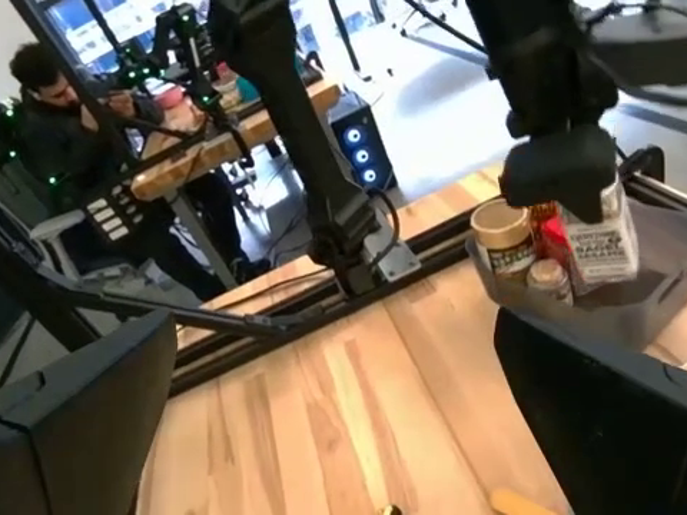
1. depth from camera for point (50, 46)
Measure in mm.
1388 mm
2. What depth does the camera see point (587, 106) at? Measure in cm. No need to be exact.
32 cm
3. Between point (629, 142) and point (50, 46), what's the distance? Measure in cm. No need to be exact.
228 cm
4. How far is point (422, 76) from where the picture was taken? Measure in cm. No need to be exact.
364 cm
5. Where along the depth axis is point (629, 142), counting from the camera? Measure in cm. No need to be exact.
211 cm
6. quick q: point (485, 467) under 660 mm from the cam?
yes
